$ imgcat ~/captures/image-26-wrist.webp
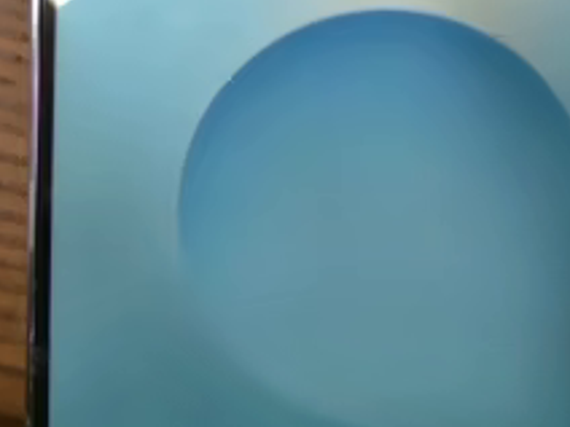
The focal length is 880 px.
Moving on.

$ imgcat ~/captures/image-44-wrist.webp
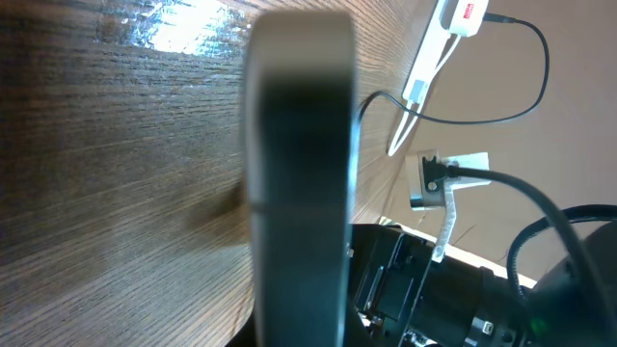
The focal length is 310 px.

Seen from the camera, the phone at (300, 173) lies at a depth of 1.7 inches.
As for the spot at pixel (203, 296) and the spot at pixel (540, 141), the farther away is the spot at pixel (540, 141).
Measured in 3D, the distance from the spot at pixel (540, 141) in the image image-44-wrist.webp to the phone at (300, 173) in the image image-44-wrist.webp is 35.5 inches.
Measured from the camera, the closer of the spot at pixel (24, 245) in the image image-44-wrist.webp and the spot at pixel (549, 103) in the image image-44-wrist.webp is the spot at pixel (24, 245) in the image image-44-wrist.webp.
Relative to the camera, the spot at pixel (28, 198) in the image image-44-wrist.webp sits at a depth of 3.0 inches.
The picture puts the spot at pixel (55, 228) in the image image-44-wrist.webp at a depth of 3.3 inches.
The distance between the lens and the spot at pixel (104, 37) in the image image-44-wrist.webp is 3.0 inches.
